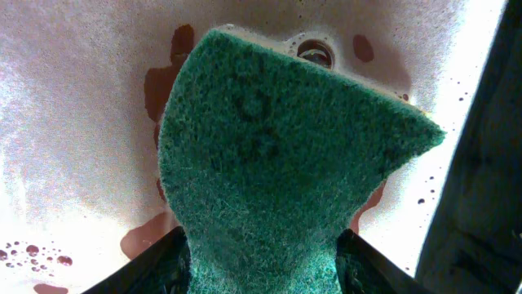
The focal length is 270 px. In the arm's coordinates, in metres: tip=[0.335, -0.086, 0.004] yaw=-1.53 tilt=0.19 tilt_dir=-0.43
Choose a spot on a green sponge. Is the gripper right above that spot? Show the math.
Green sponge: at (285, 140)
Going straight down, the gripper lands at: (260, 241)
Offset right in the picture ≈ 0.006 m
Offset up in the picture ≈ 0.041 m
Picture right, in the arm's axes = (cos(yaw), sin(yaw)) = (cos(-1.53), sin(-1.53)) = (0.041, -0.999)
Picture up, in the arm's axes = (-sin(yaw), cos(yaw)) = (0.999, 0.041)
Move = offset right × picture right + offset up × picture up = 0.006 × (0.041, -0.999) + 0.041 × (0.999, 0.041) = (0.041, -0.004) m
Goal = tip + move = (0.335, -0.086) + (0.041, -0.004) = (0.376, -0.090) m
Length of the move = √(0.041² + (-0.004)²) = 0.041 m
Lined up (within 0.02 m)? 0.041 ≥ 0.02, so no
